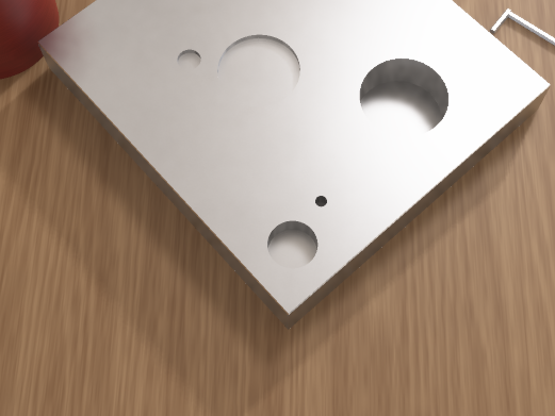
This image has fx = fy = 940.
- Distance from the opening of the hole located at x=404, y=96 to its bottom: 25 mm
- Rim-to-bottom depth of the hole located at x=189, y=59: 3 mm
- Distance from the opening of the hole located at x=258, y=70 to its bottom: 3 mm
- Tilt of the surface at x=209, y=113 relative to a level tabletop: 0°
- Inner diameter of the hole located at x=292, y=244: 25 mm
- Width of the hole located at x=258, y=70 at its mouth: 45 mm
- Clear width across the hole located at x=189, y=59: 13 mm
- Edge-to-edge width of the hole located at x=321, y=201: 6 mm
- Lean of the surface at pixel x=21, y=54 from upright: 3°
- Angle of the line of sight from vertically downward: 21°
